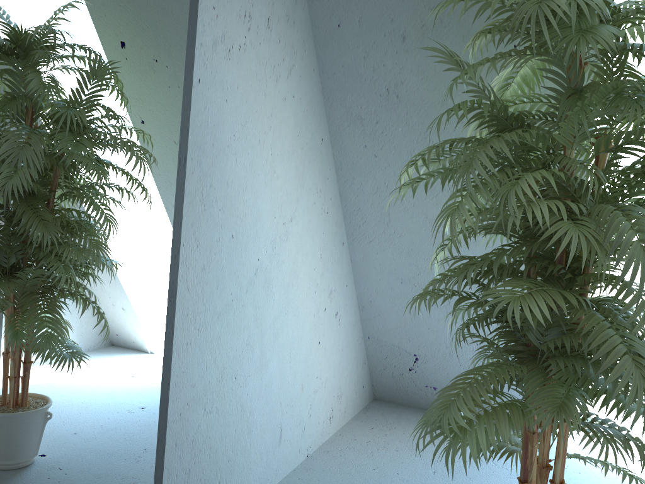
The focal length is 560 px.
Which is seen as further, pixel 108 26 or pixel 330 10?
pixel 330 10

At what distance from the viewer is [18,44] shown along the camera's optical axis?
3.70 ft

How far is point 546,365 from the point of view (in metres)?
1.50

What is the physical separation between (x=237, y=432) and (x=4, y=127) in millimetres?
1370

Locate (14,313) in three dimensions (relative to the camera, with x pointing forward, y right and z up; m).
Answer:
(1.17, -0.65, -0.15)

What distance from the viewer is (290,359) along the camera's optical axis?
245 centimetres

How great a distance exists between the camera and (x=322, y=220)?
2648 mm

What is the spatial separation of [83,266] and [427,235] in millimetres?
1808

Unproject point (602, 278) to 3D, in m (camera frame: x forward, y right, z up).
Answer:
(1.39, 0.70, -0.09)

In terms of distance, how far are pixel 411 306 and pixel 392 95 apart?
1.11m

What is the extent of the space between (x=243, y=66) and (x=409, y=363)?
7.13 feet

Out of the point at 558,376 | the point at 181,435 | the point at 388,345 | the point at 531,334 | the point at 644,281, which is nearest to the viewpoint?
the point at 644,281

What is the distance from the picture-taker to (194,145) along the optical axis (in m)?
1.67

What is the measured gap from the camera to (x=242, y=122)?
6.26 ft

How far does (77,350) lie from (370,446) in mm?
1981

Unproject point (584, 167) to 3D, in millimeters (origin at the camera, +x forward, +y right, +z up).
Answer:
(1381, 647, 185)

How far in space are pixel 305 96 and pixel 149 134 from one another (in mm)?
988

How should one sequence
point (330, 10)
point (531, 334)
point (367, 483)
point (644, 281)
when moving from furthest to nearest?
point (367, 483), point (330, 10), point (531, 334), point (644, 281)

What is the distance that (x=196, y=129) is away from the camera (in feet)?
5.49

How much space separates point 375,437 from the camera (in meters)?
3.08

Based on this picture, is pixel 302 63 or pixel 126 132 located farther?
pixel 302 63

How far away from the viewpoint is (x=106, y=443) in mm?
1460

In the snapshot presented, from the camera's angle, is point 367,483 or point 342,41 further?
point 367,483
